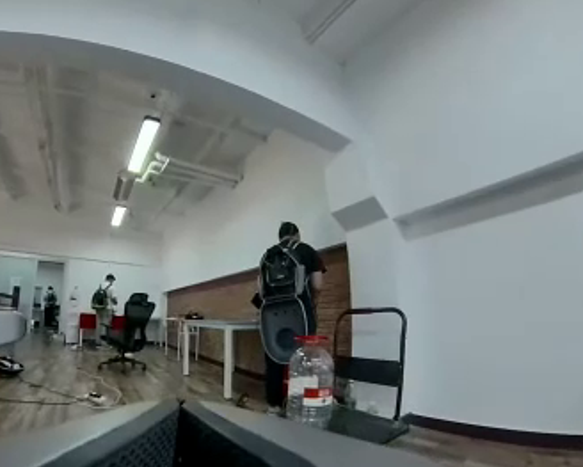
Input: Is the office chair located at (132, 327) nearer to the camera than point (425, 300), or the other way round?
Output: point (425, 300)
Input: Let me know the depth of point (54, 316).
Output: 1594 centimeters
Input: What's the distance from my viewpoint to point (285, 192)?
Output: 1211 centimeters
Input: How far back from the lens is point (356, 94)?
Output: 936 centimeters
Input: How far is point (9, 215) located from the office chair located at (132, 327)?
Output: 1672 centimeters
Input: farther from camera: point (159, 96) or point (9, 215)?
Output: point (9, 215)
